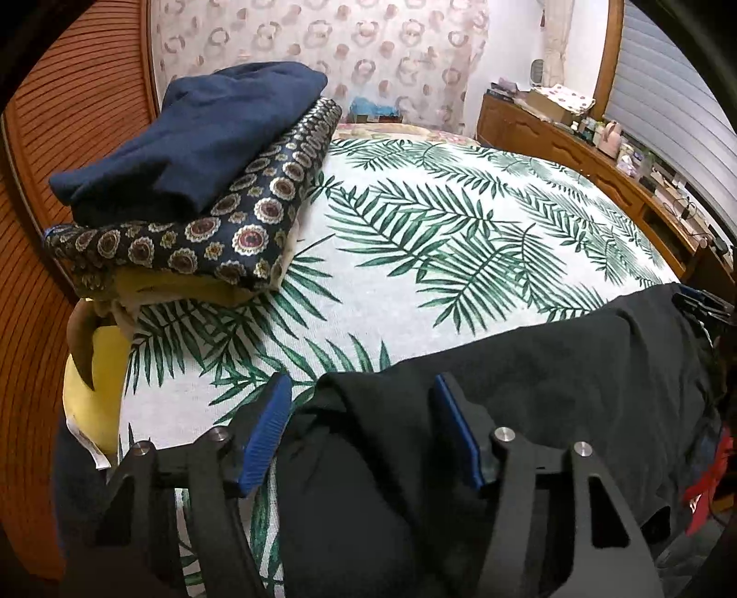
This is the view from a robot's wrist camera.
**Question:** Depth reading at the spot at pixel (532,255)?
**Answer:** 0.204m.

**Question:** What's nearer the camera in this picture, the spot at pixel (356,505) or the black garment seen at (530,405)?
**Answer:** The spot at pixel (356,505).

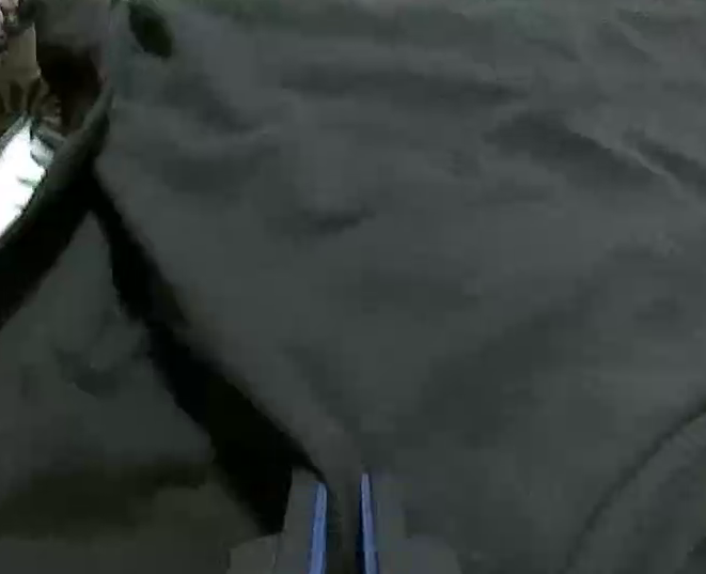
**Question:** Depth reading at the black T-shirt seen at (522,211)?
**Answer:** 0.189m.

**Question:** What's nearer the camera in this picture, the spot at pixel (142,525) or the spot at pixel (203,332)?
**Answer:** The spot at pixel (142,525).

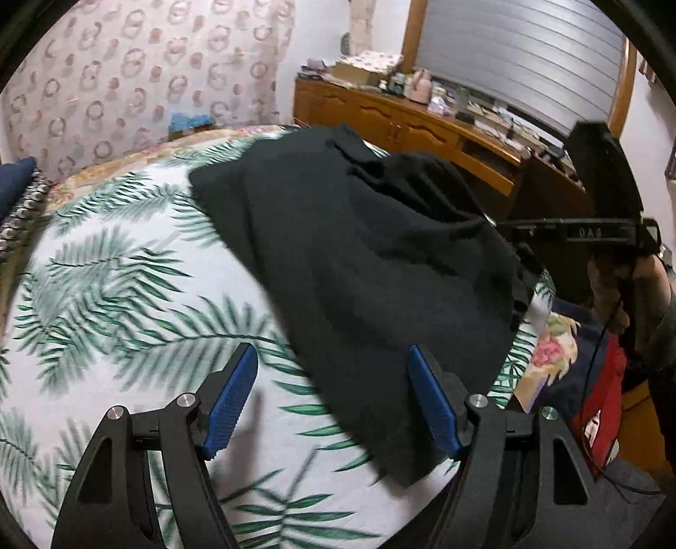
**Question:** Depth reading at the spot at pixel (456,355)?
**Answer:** 0.140m.

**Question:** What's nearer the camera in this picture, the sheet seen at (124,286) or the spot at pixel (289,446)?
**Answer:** The spot at pixel (289,446).

